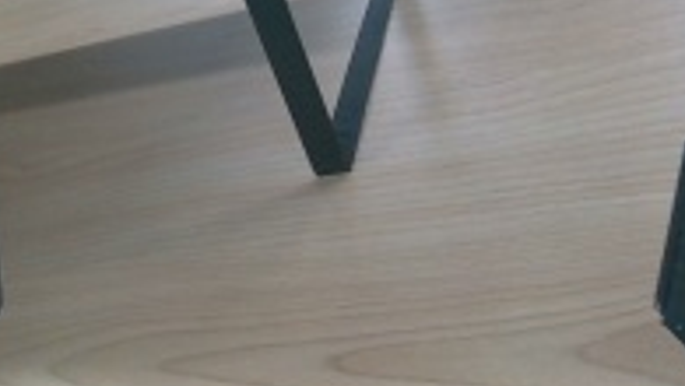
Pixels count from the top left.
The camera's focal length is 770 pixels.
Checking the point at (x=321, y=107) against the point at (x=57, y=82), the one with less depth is the point at (x=321, y=107).
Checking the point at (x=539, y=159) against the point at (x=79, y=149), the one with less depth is the point at (x=539, y=159).
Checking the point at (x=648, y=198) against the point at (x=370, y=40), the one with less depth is the point at (x=648, y=198).
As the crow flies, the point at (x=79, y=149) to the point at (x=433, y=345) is 203 millimeters.
